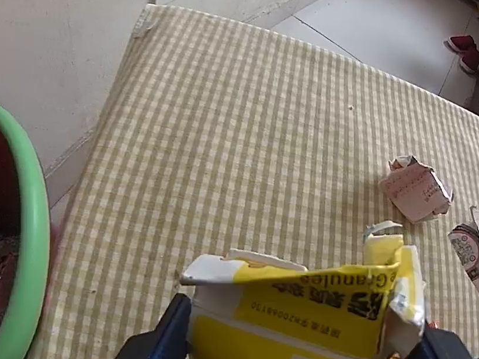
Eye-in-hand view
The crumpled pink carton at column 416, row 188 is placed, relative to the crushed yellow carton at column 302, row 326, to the right in this shot.
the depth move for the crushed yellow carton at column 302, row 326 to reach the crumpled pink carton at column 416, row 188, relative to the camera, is farther
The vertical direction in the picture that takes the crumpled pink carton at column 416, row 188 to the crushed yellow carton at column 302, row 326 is down.
